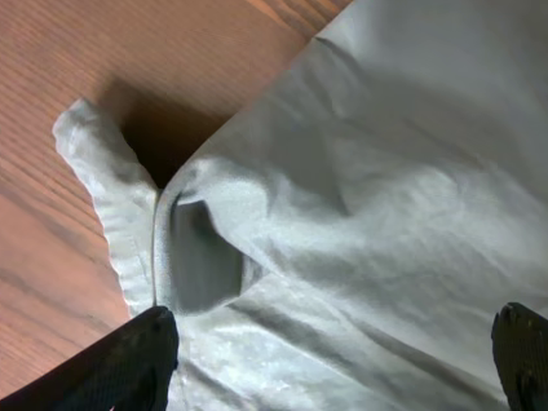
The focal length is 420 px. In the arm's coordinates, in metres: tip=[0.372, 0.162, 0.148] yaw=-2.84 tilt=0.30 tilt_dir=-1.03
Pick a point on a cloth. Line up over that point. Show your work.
Cloth: at (482, 159)
Where the gripper would land: (352, 195)
Gap right in the picture ≈ 0.074 m
Gap up in the picture ≈ 0.021 m
Picture right, in the arm's axes = (cos(yaw), sin(yaw)) = (cos(-2.84), sin(-2.84)) = (-0.955, -0.297)
Picture up, in the arm's axes = (-sin(yaw), cos(yaw)) = (0.297, -0.955)
Move = gap right × picture right + gap up × picture up = 0.074 × (-0.955, -0.297) + 0.021 × (0.297, -0.955) = (-0.064, -0.042) m
Target = tip + move = (0.372, 0.162) + (-0.064, -0.042) = (0.308, 0.120) m
Length of the move = √((-0.064)² + (-0.042)²) = 0.077 m
Lined up already (within 0.02 m)? 0.077 ≥ 0.02, so no
